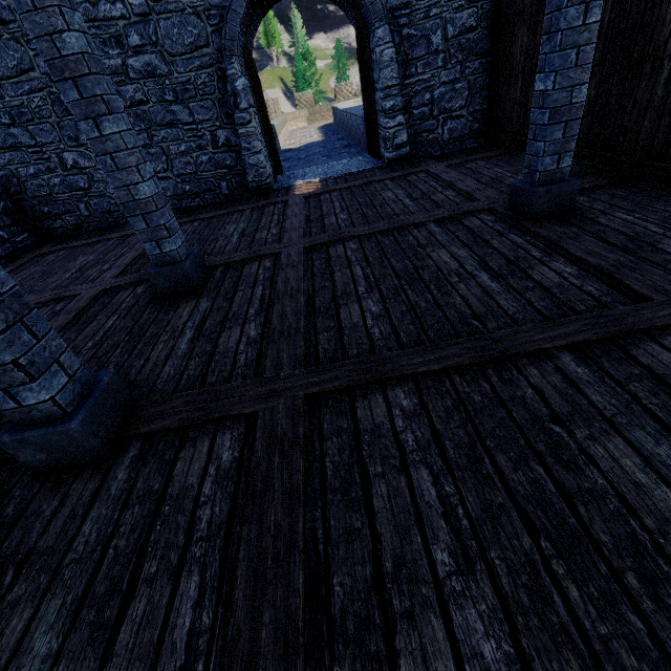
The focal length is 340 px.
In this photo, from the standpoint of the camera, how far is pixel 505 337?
2.47 meters

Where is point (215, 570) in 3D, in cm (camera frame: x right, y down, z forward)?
(-57, 112, 159)

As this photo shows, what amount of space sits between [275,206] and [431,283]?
193 inches

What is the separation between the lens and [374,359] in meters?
2.54

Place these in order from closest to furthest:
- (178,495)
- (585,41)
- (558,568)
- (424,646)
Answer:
(424,646), (558,568), (178,495), (585,41)

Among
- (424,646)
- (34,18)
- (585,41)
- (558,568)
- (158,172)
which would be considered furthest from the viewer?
(158,172)

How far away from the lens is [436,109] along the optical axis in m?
7.65

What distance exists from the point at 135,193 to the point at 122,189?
0.44ft

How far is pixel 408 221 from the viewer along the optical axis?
15.7 ft

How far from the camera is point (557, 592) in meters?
1.30

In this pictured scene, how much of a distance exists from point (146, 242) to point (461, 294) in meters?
3.55

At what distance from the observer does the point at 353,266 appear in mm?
3992

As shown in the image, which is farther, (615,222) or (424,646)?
(615,222)

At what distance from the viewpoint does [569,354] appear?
2.26 metres

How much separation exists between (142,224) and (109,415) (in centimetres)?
241

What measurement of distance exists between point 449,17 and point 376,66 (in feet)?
5.34

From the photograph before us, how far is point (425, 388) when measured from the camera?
89.0 inches

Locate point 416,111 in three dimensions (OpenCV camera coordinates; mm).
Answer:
(1852, -5103, 7648)

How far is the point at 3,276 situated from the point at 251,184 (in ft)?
22.9

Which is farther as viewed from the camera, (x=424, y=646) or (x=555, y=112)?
(x=555, y=112)

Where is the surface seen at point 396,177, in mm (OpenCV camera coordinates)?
(1299, -3342, 7105)

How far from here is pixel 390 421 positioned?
2100mm

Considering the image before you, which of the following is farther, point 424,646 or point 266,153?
point 266,153
